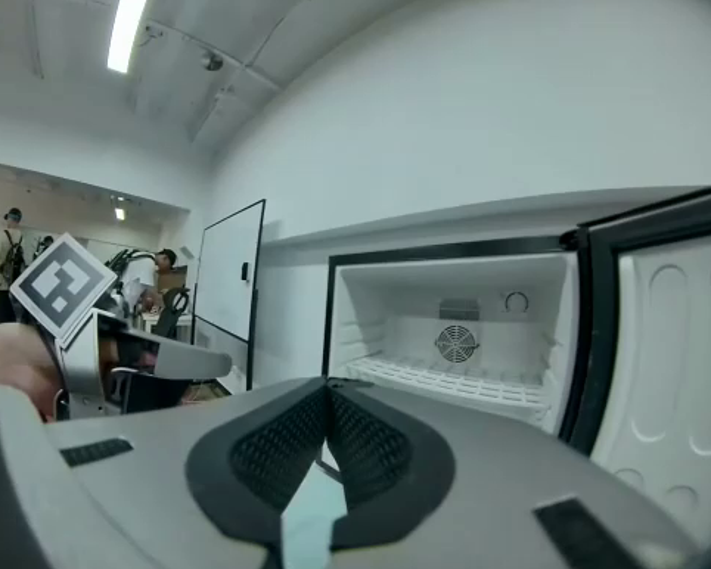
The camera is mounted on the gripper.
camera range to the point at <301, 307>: 139 centimetres
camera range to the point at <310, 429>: 9 centimetres
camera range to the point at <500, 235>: 77 centimetres
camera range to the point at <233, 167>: 208 centimetres
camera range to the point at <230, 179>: 206 centimetres
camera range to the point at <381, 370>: 42 centimetres
